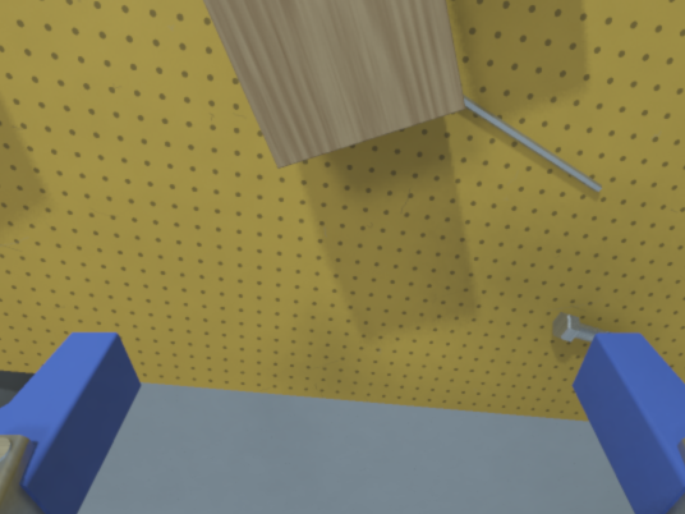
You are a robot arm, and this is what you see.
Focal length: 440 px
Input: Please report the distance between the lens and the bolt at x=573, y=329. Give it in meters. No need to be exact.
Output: 0.21 meters
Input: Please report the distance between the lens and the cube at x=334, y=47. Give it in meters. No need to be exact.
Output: 0.11 meters
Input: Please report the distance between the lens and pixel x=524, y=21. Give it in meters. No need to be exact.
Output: 0.15 meters
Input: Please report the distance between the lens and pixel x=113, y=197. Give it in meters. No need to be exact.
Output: 0.19 meters
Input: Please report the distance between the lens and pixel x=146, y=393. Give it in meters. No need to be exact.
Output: 1.28 meters
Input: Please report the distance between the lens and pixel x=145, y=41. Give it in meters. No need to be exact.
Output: 0.16 meters
